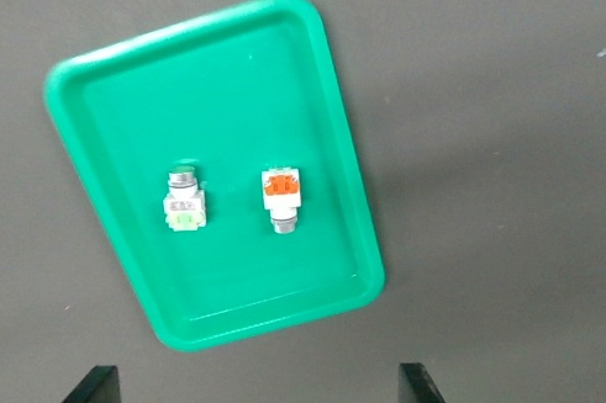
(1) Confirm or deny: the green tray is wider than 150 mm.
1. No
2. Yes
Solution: 2
